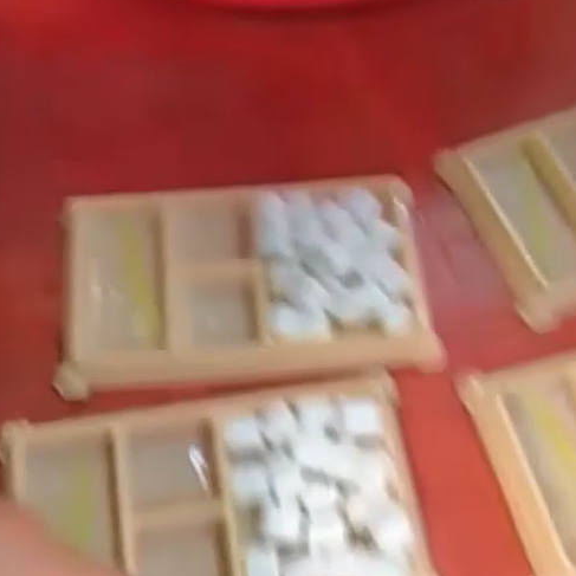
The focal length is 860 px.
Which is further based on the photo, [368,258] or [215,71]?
[215,71]

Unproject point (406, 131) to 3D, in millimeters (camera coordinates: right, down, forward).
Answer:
(52, -69, 377)

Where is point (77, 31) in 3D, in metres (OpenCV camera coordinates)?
(-0.096, -0.117, 0.384)

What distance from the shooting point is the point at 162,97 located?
379 millimetres

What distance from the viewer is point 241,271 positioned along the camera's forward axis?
1.069 ft

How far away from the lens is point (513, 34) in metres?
0.391

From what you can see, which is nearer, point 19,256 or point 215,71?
point 19,256

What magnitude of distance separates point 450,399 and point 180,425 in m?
0.096

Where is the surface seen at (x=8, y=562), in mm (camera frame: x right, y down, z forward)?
(-67, 65, 209)

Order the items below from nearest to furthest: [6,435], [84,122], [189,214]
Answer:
1. [6,435]
2. [189,214]
3. [84,122]

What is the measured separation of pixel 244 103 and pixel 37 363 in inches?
5.79

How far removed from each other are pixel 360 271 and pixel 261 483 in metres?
0.085

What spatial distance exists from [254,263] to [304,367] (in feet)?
0.143

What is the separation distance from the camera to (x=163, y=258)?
32.8cm

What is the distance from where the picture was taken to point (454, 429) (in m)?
0.308

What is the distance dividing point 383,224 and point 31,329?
0.454 ft

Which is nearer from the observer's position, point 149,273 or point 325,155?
point 149,273

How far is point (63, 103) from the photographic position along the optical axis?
0.373 metres

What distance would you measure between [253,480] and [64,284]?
0.103m

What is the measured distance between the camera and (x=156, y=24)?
384mm

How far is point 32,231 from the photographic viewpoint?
0.337 meters

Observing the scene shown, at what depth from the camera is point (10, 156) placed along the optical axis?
0.361 meters

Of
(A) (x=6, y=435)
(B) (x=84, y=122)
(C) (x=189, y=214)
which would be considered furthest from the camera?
(B) (x=84, y=122)
